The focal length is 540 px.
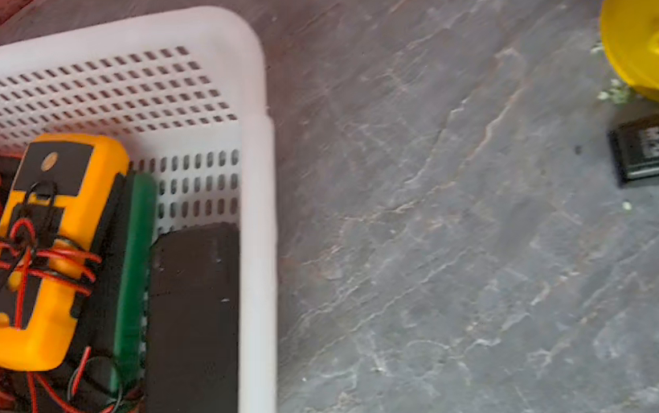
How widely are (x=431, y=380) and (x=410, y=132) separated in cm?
13.6

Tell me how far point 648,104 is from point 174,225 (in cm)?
29.3

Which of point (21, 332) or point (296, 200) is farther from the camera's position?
point (296, 200)

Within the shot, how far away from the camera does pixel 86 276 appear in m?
0.32

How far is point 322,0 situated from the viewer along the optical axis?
373 millimetres

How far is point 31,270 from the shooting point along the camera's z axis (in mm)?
300

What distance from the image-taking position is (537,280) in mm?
318

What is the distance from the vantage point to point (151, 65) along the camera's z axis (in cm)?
30.5

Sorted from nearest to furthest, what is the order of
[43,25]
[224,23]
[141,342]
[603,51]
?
[224,23] < [603,51] < [141,342] < [43,25]

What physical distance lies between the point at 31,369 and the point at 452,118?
286 millimetres

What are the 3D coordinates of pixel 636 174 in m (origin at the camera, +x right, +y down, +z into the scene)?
(0.146, -0.016, 0.287)

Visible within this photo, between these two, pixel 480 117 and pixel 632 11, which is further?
pixel 480 117

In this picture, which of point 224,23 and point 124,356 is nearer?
point 224,23

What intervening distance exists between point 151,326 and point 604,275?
0.25 m

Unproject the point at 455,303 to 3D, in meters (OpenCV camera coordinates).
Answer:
(0.068, 0.050, 0.327)

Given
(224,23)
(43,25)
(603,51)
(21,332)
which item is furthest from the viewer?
(43,25)

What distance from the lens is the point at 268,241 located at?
247mm

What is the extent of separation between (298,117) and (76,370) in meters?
0.21

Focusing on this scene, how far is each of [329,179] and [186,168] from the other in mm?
106

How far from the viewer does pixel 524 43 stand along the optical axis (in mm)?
335

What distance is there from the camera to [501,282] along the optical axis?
1.057 ft

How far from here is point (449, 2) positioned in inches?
13.79

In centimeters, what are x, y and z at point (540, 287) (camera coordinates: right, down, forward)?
(11.1, 4.0, 31.7)
